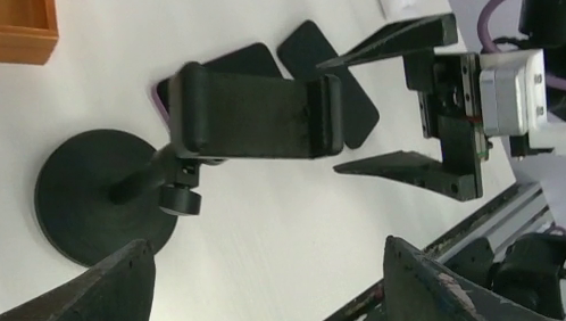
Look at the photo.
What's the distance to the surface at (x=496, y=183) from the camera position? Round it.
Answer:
29 inches.
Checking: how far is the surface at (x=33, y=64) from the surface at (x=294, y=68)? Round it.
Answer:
10 inches.
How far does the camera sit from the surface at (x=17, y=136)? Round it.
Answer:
14 inches.
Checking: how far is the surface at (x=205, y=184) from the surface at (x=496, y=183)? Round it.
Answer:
19 inches.
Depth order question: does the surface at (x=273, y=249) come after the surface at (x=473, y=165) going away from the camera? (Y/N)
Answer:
Y.
